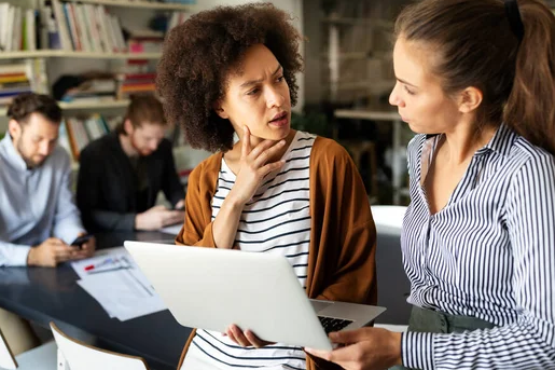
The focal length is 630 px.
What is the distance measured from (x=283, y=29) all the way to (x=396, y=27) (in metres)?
0.46

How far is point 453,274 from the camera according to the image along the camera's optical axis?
1103 millimetres

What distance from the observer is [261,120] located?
4.69 ft

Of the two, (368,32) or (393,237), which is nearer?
(393,237)

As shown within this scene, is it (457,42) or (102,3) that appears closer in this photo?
(457,42)

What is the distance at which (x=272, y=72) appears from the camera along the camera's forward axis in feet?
4.77

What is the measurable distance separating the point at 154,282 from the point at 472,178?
2.15 feet

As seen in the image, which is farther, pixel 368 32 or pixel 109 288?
pixel 368 32

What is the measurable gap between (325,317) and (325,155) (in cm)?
40

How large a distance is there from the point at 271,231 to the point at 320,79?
11.8ft

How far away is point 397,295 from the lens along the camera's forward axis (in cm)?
198

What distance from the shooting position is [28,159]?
104 inches

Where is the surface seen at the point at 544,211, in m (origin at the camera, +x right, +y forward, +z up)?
(0.40, 0.93, -0.04)

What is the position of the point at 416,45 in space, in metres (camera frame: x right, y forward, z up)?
(0.24, 1.07, 0.24)

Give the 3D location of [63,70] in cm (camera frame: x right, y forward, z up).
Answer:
(-154, 451, 82)

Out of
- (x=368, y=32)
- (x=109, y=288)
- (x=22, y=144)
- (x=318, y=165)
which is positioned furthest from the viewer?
(x=368, y=32)

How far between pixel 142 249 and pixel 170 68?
0.51 meters

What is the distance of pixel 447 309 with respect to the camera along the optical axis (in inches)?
45.2

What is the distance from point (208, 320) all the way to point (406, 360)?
0.41 m

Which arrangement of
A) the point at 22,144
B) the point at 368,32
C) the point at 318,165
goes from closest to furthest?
the point at 318,165 < the point at 22,144 < the point at 368,32

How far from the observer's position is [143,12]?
16.3ft

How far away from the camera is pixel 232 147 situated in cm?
162

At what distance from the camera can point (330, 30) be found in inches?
188
